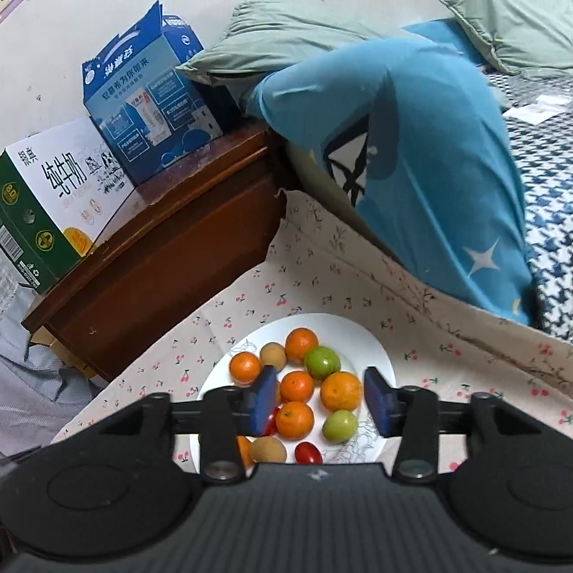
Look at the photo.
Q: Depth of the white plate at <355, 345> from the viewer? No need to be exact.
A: approx. 0.30m
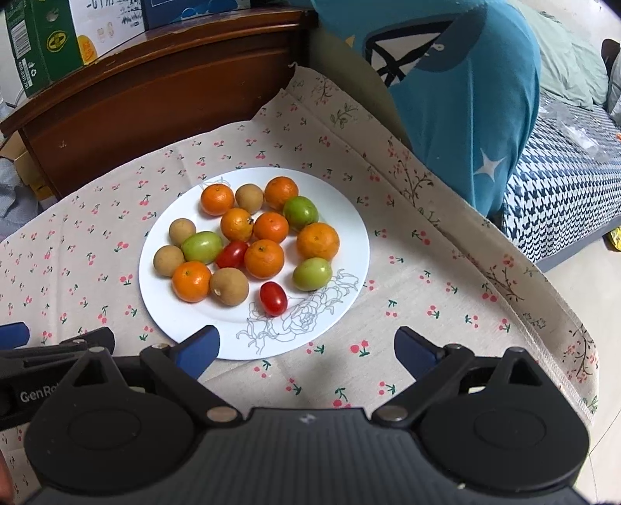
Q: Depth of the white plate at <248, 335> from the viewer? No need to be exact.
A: approx. 0.20m
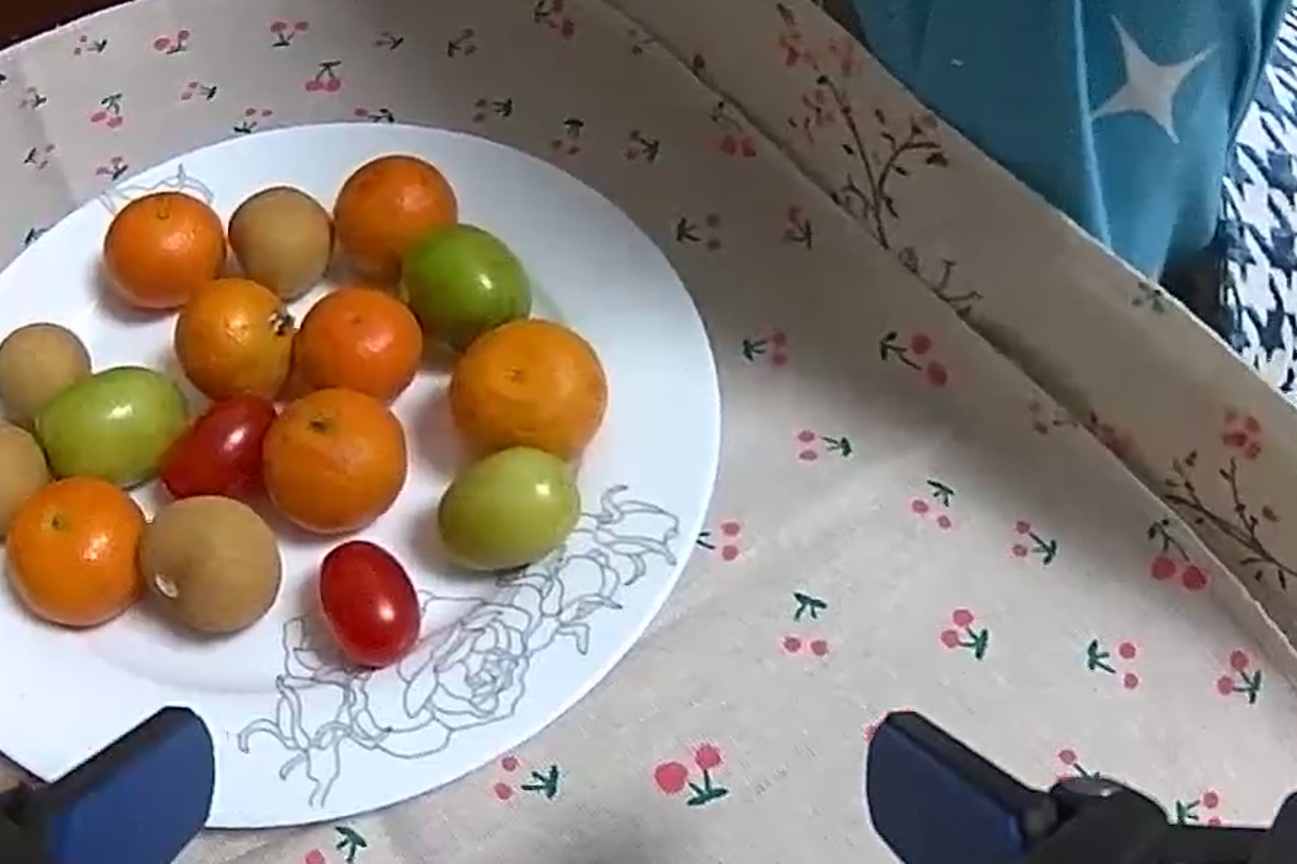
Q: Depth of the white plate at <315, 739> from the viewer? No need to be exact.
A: approx. 0.21m
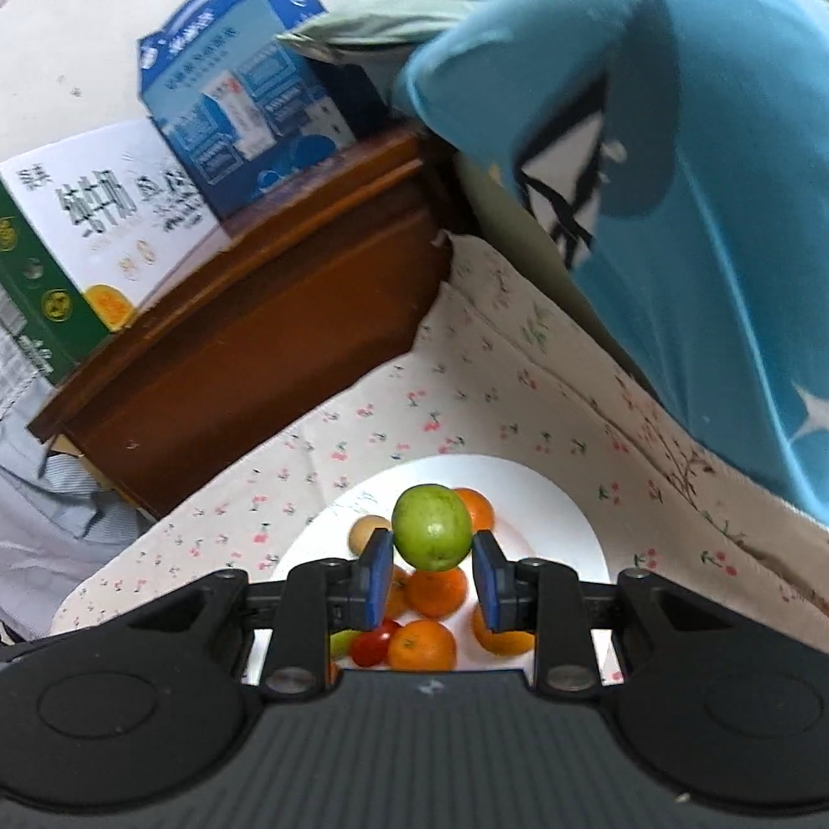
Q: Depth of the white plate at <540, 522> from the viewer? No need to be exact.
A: approx. 0.23m
